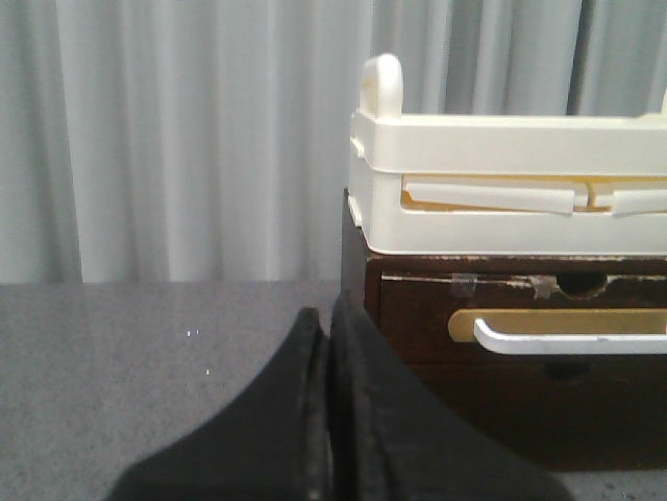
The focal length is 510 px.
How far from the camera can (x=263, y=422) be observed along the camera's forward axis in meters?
0.07

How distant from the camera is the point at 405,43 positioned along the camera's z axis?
2.550 feet

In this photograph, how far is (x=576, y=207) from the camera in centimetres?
39.7

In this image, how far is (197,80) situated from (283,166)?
17.9 centimetres

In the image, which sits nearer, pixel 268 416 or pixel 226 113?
pixel 268 416

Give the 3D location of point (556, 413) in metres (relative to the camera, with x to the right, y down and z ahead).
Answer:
(0.188, 0.158, 0.437)

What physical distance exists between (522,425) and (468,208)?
19.8 cm

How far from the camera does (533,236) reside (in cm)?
39.9

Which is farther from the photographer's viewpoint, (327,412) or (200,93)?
(200,93)

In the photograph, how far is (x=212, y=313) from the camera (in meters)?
0.76

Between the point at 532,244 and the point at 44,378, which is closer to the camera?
the point at 532,244

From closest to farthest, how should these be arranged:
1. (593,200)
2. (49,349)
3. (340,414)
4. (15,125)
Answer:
(340,414), (593,200), (49,349), (15,125)

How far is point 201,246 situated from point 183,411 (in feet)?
1.13

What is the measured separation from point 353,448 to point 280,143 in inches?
29.43

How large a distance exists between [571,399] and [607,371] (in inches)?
1.46

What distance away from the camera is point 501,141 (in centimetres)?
38.2

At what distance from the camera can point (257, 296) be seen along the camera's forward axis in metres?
0.81

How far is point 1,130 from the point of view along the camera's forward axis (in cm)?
75.9

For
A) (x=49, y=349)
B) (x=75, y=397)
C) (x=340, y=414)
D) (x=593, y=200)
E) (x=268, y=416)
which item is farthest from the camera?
(x=49, y=349)

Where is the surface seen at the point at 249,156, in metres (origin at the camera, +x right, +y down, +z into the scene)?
(-0.133, -0.112, 0.803)

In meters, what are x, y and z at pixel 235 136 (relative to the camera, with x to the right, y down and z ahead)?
(-0.154, -0.141, 0.792)

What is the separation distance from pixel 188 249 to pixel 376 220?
0.52 meters

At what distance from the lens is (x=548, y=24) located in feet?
2.51
